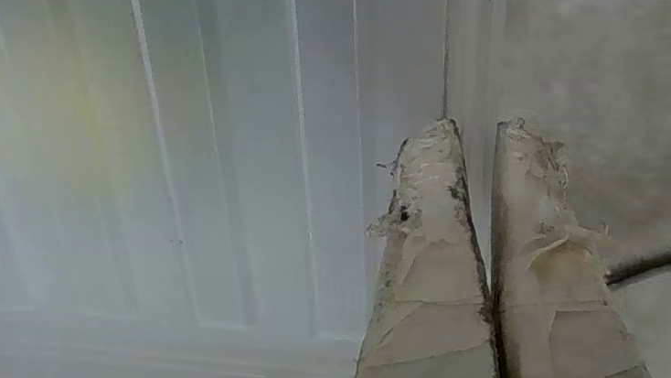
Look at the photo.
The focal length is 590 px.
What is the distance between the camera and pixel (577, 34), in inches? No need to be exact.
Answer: 9
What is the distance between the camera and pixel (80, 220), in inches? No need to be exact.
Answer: 11
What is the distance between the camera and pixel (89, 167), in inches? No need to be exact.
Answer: 11
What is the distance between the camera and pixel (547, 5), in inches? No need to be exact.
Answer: 9
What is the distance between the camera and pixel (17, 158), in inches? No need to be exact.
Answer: 11
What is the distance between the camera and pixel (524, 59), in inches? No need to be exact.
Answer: 10
